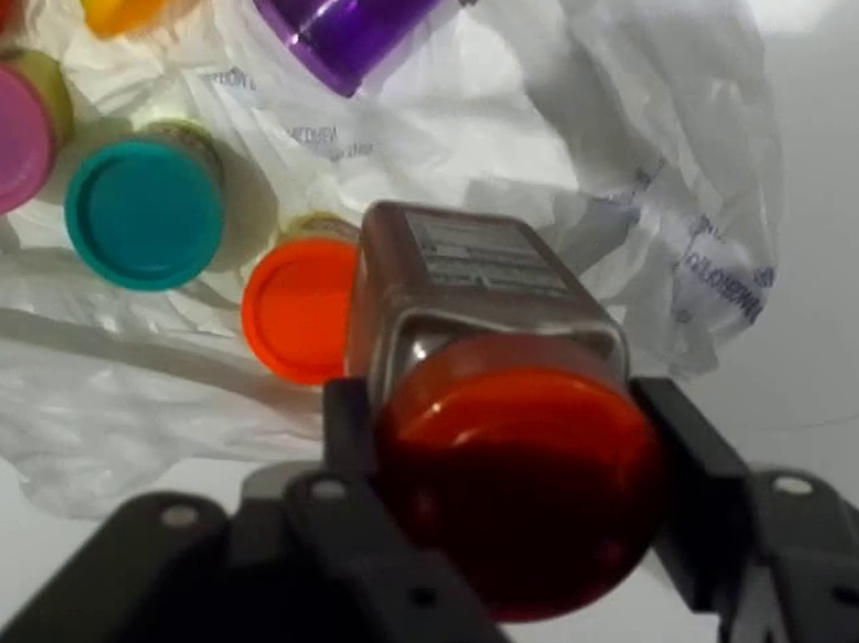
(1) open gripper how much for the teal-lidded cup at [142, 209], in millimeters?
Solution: 51 mm.
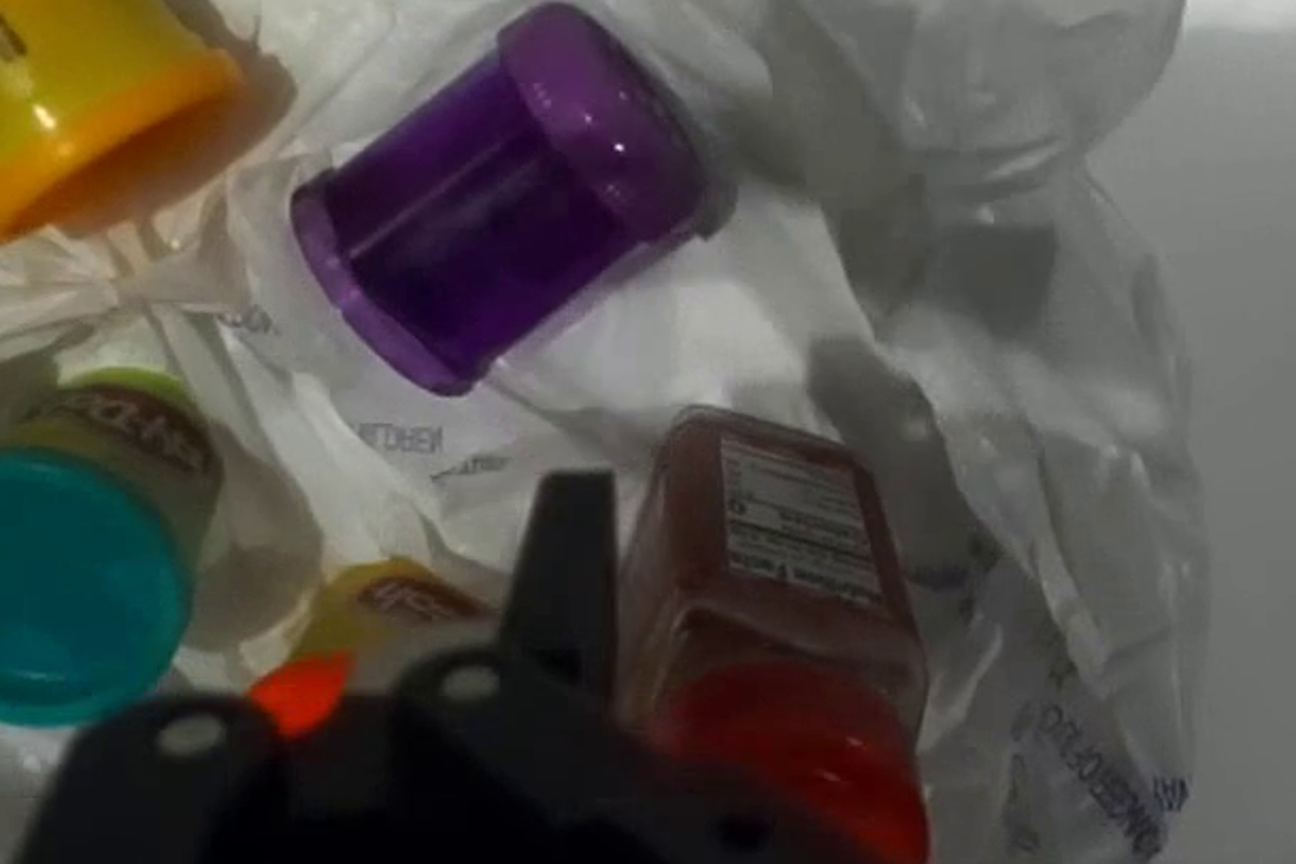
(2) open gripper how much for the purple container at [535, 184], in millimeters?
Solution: 42 mm.
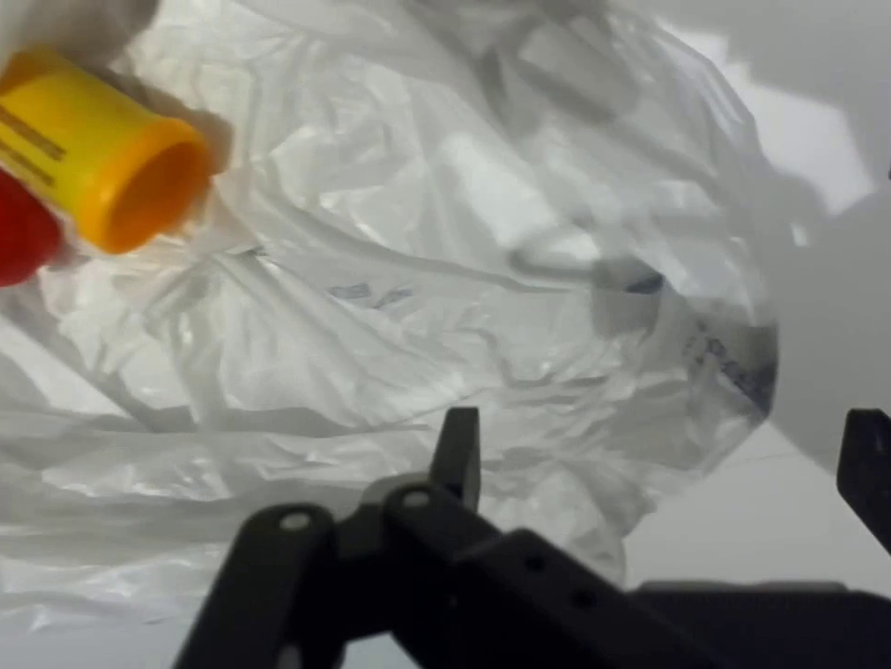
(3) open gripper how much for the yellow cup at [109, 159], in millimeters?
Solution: 40 mm.
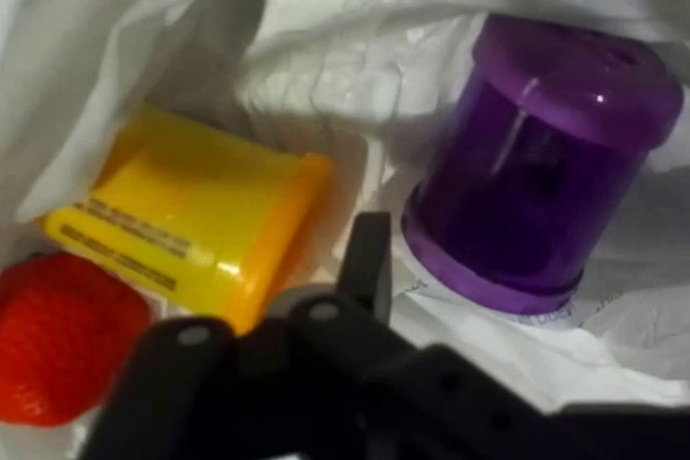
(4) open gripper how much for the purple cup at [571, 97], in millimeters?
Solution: 40 mm.
